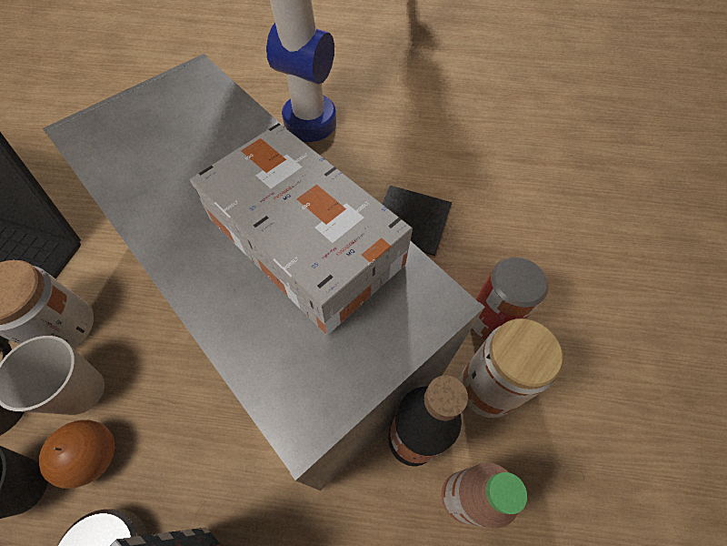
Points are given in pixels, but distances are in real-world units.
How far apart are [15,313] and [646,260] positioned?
32.90 inches

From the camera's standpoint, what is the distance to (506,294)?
0.474m

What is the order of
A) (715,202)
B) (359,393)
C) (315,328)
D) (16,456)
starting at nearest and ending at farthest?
(359,393)
(315,328)
(16,456)
(715,202)

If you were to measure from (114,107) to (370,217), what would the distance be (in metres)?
0.353

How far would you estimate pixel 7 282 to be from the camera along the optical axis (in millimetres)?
481

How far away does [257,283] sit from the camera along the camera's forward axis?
1.221 ft

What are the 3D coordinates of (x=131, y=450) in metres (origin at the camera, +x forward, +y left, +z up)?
(0.504, 0.278, -0.213)

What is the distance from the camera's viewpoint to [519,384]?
401mm

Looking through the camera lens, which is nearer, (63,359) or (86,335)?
(63,359)

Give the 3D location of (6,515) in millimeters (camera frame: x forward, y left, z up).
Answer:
(443, 376, -255)

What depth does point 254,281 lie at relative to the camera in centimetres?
37.3

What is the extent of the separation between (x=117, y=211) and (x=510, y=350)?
0.406m

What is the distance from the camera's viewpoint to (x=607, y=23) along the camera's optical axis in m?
0.939

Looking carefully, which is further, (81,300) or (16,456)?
(81,300)

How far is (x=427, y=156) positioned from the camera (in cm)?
74.0

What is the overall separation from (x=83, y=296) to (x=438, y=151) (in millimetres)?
606

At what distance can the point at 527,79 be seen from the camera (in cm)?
84.3
